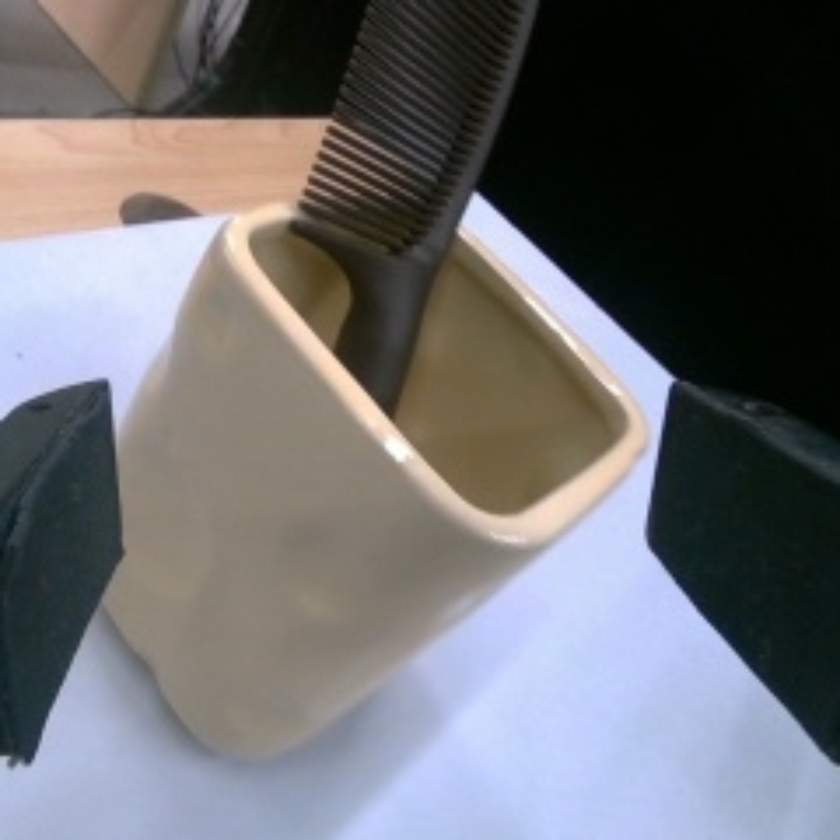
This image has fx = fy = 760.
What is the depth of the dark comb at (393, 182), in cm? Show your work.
Physical size ~ 3.3 cm
Endpoints: (318, 157), (464, 207)
Size in pixels = sqrt((464 - 318)**2 + (207 - 157)**2) = 154 px
Distance from the camera = focal length * physical size / size in pixels = 760 * 3.3 / 154 = 16.3 cm
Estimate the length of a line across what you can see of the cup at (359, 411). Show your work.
Physical size ~ 13.0 cm
Endpoints: (122, 631), (510, 272)
Size in pixels = sqrt((510 - 122)**2 + (631 - 272)**2) = 529 px
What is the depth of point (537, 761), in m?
0.24
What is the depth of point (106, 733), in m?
0.18
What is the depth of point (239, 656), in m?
0.16
